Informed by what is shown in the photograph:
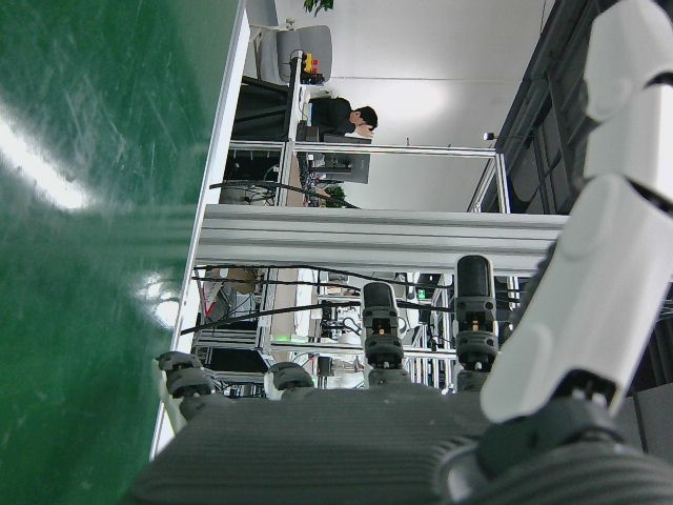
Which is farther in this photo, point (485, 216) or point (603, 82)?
point (485, 216)

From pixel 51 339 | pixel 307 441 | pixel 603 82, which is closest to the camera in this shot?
pixel 307 441

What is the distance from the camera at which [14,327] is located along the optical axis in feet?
0.51

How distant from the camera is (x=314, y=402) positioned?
12.6 cm

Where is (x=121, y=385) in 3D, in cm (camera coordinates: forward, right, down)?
(23.1, -10.3, 6.2)

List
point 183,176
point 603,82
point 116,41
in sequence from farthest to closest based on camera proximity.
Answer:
1. point 183,176
2. point 116,41
3. point 603,82

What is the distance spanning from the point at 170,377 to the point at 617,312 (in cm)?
16.5

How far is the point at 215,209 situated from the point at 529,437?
1.499 ft

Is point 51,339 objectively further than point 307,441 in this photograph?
Yes

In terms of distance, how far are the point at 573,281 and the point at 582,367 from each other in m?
0.02

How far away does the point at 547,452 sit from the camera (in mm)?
100

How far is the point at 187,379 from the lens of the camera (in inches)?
7.82

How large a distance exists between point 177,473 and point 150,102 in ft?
0.68

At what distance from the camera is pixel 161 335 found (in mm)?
279

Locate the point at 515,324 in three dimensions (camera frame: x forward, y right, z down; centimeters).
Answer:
(12.8, 4.7, 1.8)

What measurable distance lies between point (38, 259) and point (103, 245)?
0.04 metres

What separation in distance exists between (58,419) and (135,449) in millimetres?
77

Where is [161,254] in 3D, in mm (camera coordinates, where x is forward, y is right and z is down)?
(274, -99, -1)

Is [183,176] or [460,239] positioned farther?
[460,239]

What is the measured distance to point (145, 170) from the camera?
248 millimetres

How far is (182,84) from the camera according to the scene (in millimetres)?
296

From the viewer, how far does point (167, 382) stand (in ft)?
0.66

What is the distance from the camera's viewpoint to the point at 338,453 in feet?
0.34
